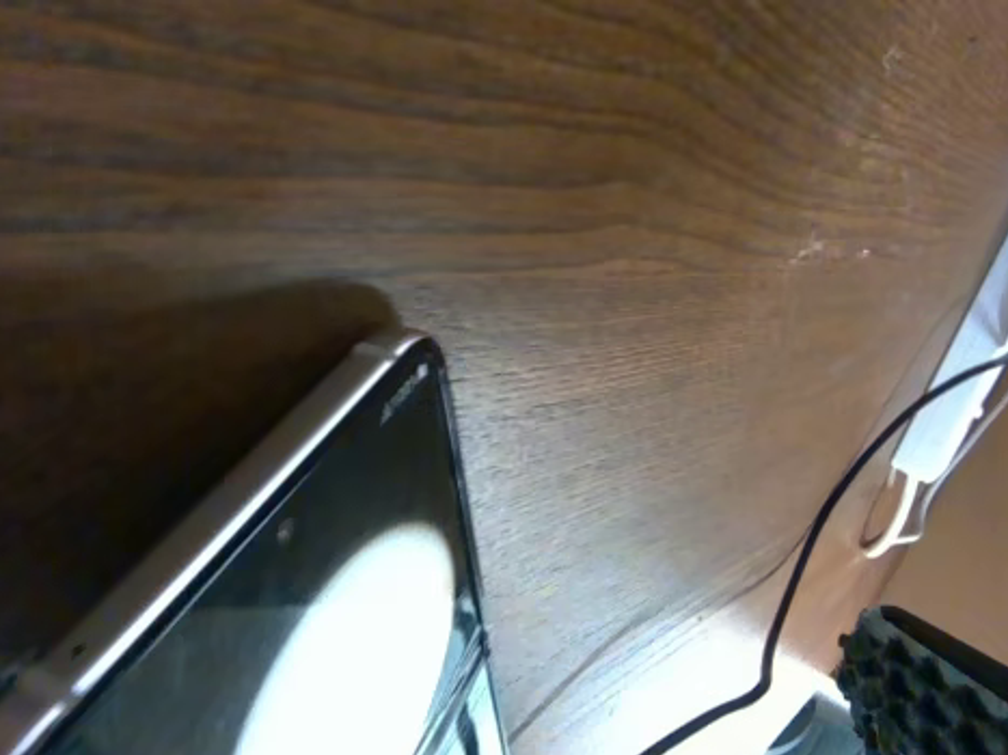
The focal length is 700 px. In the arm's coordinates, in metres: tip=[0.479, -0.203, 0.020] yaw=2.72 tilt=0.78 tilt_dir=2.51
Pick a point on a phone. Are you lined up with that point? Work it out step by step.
Phone: at (279, 654)
Where the gripper would land if lowered straight down: (415, 534)
Error right in the image ≈ -0.025 m
Error up in the image ≈ -0.003 m
Image right, in the arm's axes = (cos(yaw), sin(yaw)) = (cos(2.72), sin(2.72)) = (-0.912, 0.409)
Image up, in the arm's axes = (-sin(yaw), cos(yaw)) = (-0.409, -0.912)
Move = error right × image right + error up × image up = -0.025 × (-0.912, 0.409) + (-0.003) × (-0.409, -0.912) = (0.024, -0.007) m
Goal = tip + move = (0.479, -0.203) + (0.024, -0.007) = (0.503, -0.210) m
Length of the move = √(0.024² + (-0.007)²) = 0.025 m
Lined up (within 0.02 m)? 0.025 ≥ 0.02, so no
